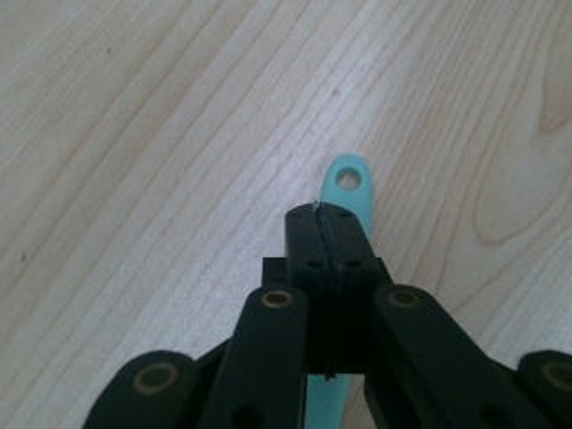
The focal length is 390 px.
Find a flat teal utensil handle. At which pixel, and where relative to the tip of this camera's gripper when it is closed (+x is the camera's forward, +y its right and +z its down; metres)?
(349, 179), offset (0.016, 0.014, -0.019)

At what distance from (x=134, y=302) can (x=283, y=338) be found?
8.2 cm

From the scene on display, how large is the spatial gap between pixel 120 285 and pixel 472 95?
0.134 m

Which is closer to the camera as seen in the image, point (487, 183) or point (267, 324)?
point (267, 324)

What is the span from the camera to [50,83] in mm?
142

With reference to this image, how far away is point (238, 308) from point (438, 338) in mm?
75

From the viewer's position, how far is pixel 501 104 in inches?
5.12

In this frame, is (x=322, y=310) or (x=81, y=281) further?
(x=81, y=281)

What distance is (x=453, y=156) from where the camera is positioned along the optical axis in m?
0.128

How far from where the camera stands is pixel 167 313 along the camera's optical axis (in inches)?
4.94

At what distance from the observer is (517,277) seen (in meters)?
0.120

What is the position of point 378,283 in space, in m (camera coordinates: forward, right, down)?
(0.081, 0.019, 0.014)

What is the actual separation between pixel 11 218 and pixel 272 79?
105mm

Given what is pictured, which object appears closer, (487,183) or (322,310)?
(322,310)

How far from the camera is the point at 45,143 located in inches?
5.45

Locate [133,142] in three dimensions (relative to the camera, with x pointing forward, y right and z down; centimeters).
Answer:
(13.6, -5.4, -2.6)

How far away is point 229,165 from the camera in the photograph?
0.435 feet

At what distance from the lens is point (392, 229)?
126 mm
